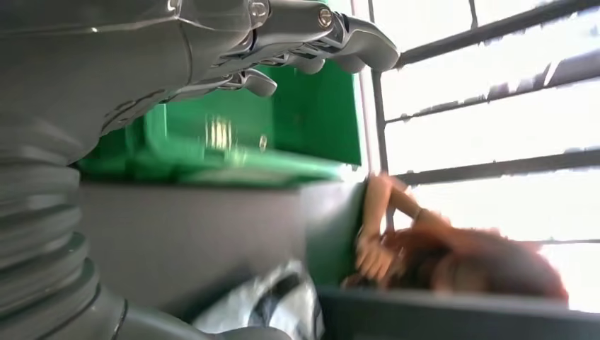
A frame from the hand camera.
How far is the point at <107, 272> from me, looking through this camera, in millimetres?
The camera is 211 millimetres from the point at <107, 272>.
